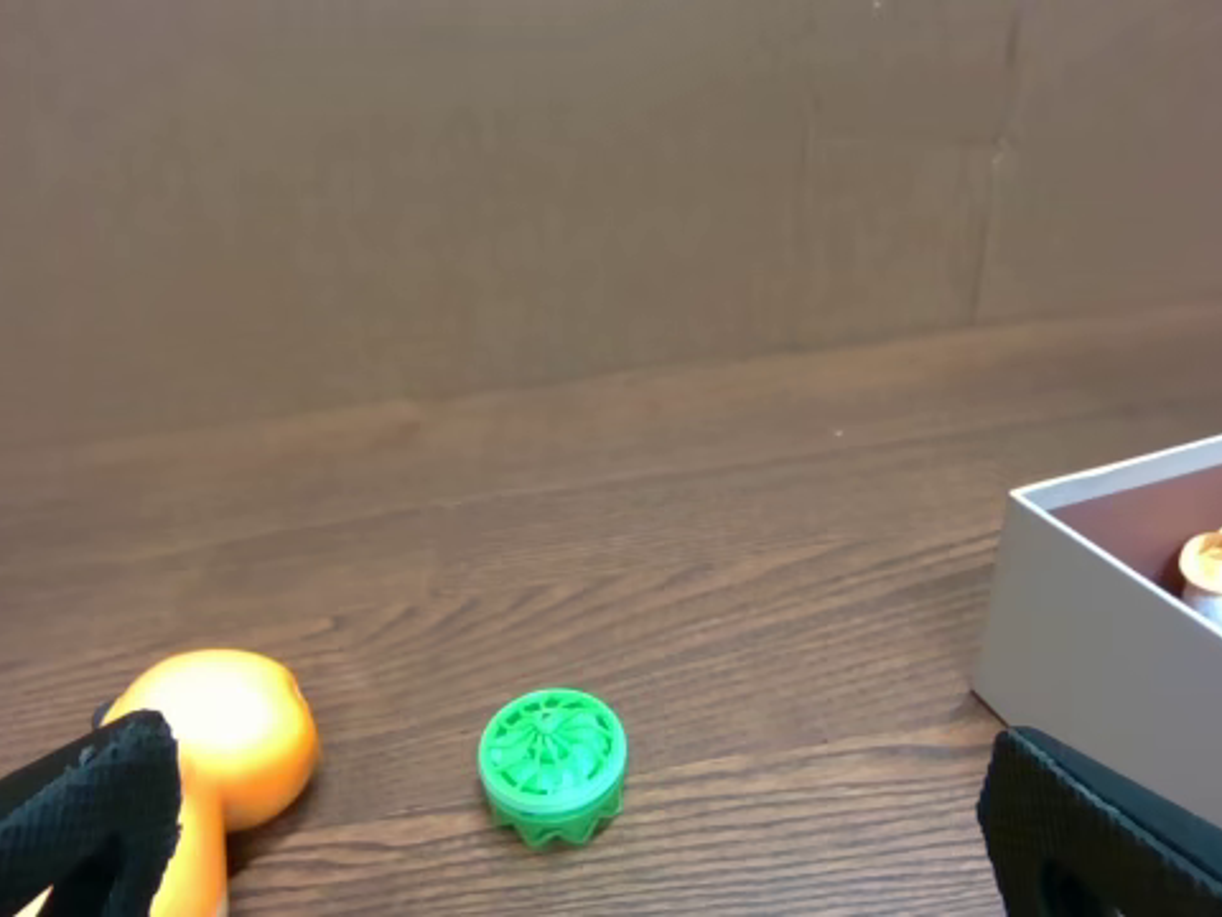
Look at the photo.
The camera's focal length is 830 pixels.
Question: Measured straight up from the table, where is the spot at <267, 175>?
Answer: It's 16.4 cm up.

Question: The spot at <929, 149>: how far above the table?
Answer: Its height is 13.3 cm.

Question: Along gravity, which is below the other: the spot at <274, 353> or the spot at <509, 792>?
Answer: It's the spot at <509, 792>.

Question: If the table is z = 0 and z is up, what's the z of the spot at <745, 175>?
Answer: It's 13.0 cm up.

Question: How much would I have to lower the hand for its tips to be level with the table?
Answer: The tips are 17.1 cm up.

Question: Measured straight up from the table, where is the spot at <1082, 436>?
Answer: It's 0.0 cm up.

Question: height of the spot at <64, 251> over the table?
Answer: Its height is 13.3 cm.

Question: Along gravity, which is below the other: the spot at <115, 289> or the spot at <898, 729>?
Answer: The spot at <898, 729> is lower.

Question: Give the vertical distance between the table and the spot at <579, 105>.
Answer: It's 18.5 cm up.

